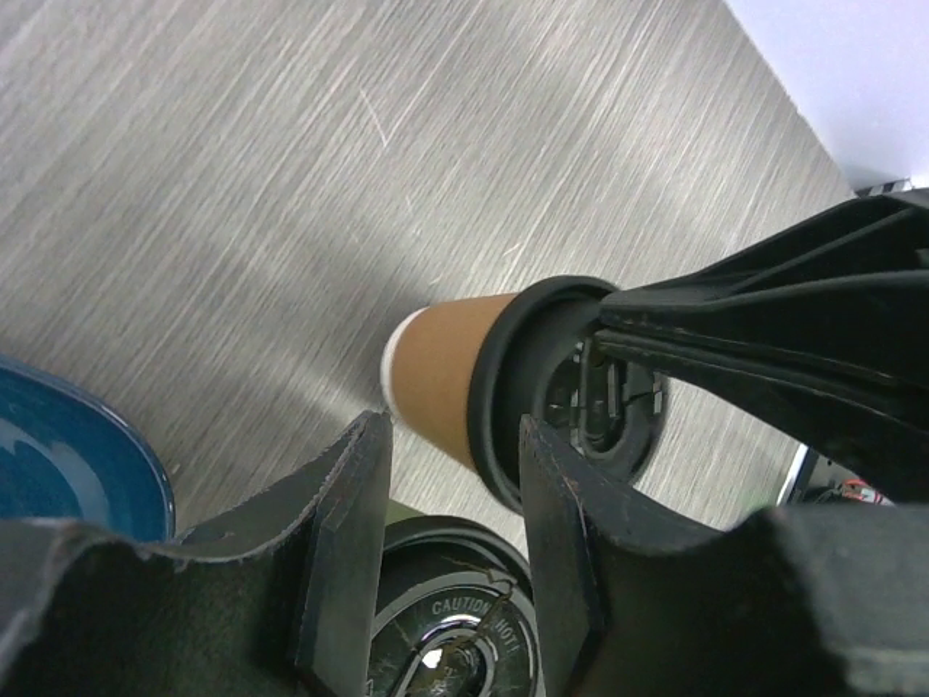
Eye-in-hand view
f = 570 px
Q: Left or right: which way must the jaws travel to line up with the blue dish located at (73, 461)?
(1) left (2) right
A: (1)
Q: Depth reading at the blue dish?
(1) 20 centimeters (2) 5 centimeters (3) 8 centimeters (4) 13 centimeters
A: (1)
